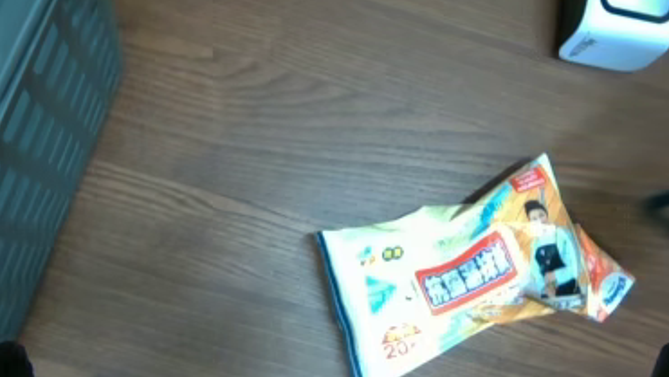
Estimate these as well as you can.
Could you work out the distance between the spot at pixel (399, 208) and the spot at pixel (265, 31) (cm)? Roughly is fine. Answer in a sentence.
Answer: It comes to 20 cm.
For this image, determine the depth of the spot at pixel (356, 305). I need it in cm. Roughly is fine. Answer in a sentence.
Answer: Its depth is about 47 cm.
Estimate how far from the lens the spot at pixel (265, 31) is. I need it in cm. Roughly is fine. Tell me briefly.
Answer: Around 53 cm.
From where this photo was taken, how far away is the spot at pixel (399, 208) (cm)? Roughly is fine. Answer in a sentence.
Answer: Its depth is about 52 cm.
In the actual world, the spot at pixel (356, 305) is how far from the spot at pixel (527, 334) (cm)? Roughly is fine. Tell me briefly.
Answer: Roughly 16 cm.
Find the real distance, not the image one, between the spot at pixel (439, 94) and the spot at pixel (381, 184). I need it in cm. Roughly is fine. Tell me briefly.
Answer: About 10 cm.
Tell me the distance from the viewpoint to the spot at pixel (439, 94). I need it in cm. Roughly is fine. Tell me briefly.
Answer: 54 cm or so.
